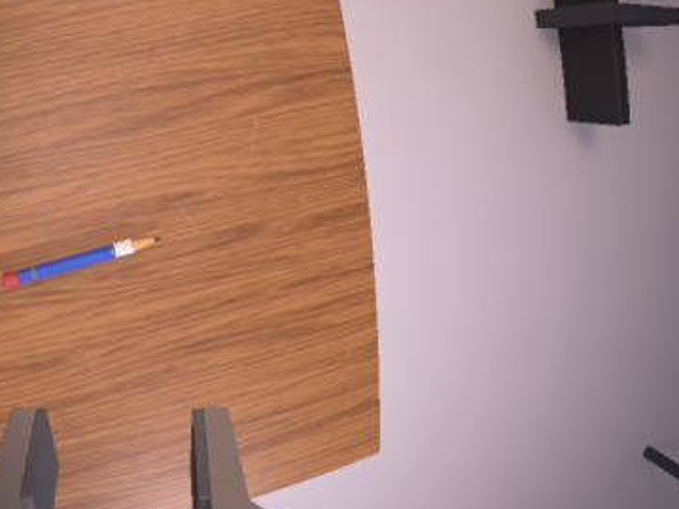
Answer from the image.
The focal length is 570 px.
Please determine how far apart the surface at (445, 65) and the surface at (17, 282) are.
~126 centimetres
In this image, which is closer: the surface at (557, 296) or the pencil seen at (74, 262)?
The pencil seen at (74, 262)
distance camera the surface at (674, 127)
~193 centimetres
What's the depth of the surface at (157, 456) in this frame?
~32 centimetres
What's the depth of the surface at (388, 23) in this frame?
~123 centimetres
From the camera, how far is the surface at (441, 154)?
~138 centimetres
